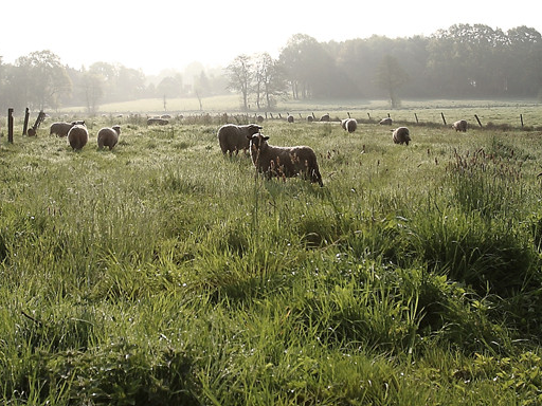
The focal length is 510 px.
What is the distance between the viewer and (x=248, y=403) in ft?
8.68

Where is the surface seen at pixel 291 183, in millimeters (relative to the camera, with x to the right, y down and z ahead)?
(373, -356, 9214)

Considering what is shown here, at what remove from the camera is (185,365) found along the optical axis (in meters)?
2.78

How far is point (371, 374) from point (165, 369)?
1.19 metres

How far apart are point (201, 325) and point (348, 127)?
29689mm

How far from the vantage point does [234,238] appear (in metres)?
5.18

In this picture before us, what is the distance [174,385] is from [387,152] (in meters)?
15.5

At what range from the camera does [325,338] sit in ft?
11.4

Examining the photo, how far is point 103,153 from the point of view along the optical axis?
17.1 m

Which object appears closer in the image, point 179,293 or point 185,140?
point 179,293

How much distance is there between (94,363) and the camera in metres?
2.66

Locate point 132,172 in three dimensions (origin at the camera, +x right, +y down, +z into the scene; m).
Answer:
(-2.99, -0.65, 10.96)

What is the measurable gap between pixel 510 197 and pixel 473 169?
88 cm

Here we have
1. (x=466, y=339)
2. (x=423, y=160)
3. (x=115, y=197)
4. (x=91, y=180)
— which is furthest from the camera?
(x=423, y=160)

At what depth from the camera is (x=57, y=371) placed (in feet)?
8.68

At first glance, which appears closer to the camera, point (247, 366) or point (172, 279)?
point (247, 366)

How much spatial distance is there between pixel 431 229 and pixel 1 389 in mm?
3617

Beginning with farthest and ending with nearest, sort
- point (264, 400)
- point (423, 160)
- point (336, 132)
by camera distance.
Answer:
1. point (336, 132)
2. point (423, 160)
3. point (264, 400)

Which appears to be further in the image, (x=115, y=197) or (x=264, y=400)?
(x=115, y=197)

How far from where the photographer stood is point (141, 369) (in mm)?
2609

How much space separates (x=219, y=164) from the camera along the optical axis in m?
13.2

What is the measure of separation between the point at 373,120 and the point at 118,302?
4760cm

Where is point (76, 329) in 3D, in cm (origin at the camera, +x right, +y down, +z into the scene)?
(-122, 79, 316)
